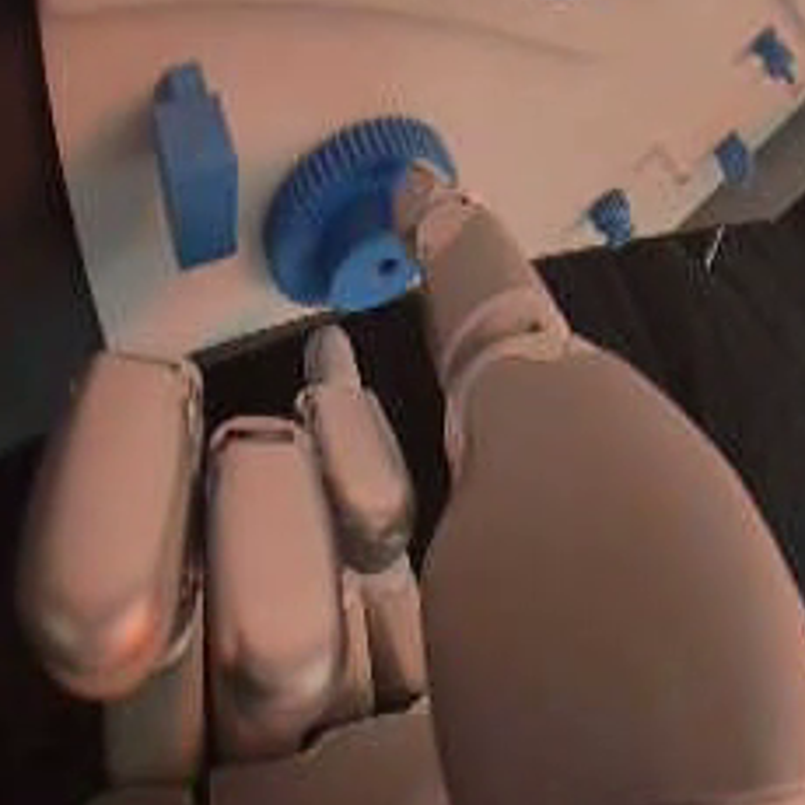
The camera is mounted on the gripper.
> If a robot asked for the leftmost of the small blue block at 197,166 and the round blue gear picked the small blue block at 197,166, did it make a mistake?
no
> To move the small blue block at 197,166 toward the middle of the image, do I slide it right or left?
right
